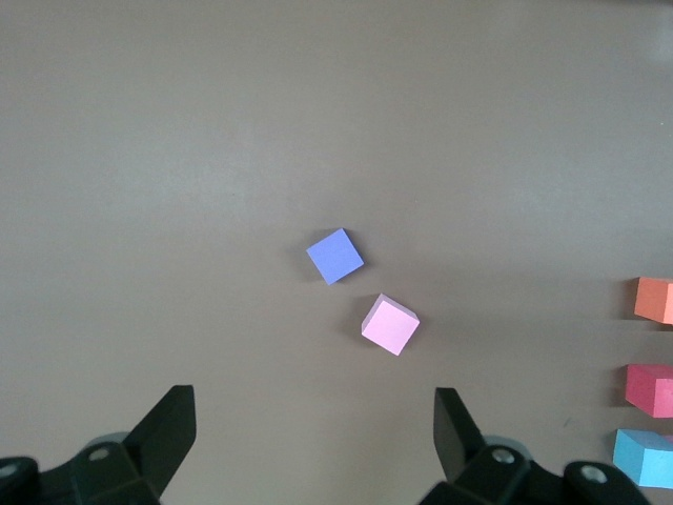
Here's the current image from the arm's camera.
Shift the hand to face the light blue cube at pixel (334,257): how much over and up or down? Approximately 0.3 cm to the right and 2.5 cm up.
What's the approach-axis offset to the light blue cube at pixel (334,257) from the fingertips? Roughly 42.0 cm.
